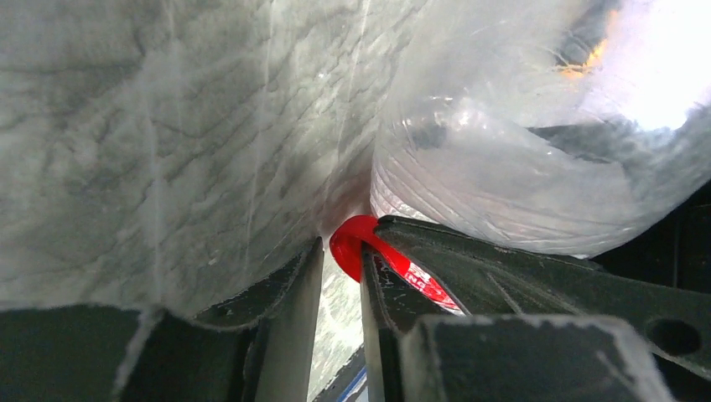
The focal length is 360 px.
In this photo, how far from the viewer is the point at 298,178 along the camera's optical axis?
12.1 cm

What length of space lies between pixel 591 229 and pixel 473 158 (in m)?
0.04

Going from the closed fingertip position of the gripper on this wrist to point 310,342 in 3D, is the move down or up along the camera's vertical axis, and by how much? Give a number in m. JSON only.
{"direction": "down", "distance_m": 0.029}

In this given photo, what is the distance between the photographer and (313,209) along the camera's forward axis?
13.9 cm

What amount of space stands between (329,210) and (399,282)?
59 mm

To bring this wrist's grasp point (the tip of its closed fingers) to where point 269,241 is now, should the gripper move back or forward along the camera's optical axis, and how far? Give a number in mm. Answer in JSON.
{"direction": "back", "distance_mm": 23}

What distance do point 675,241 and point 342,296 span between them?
14.9 cm

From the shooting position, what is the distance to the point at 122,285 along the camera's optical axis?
0.09 m

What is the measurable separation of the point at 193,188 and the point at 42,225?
30mm

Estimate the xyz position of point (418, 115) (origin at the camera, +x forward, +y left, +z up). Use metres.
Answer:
(0.120, -0.021, 0.029)

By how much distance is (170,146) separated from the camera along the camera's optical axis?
0.08 m

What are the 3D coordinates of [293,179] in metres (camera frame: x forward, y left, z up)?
(0.119, 0.020, 0.008)

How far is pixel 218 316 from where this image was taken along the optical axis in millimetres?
71

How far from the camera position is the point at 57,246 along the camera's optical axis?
0.07 m

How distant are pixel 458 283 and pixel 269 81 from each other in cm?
8.4

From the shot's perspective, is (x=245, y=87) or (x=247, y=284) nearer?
(x=245, y=87)

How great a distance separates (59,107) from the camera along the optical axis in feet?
0.20

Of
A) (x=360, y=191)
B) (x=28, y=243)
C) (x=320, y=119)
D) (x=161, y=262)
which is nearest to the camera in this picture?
(x=28, y=243)

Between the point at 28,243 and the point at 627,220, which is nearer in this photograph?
the point at 28,243

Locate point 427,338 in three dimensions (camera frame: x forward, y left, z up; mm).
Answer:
(33, -7, -12)

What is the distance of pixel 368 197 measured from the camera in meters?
0.17

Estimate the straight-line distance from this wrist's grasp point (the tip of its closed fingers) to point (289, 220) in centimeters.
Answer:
2.8

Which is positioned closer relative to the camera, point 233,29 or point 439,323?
point 439,323

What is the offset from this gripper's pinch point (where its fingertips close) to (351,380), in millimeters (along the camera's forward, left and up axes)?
(170, -4, -140)

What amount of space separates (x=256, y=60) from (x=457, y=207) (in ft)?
0.23

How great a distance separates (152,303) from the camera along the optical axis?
9.9 cm

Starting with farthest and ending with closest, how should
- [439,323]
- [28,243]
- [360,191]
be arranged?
[360,191] > [28,243] > [439,323]
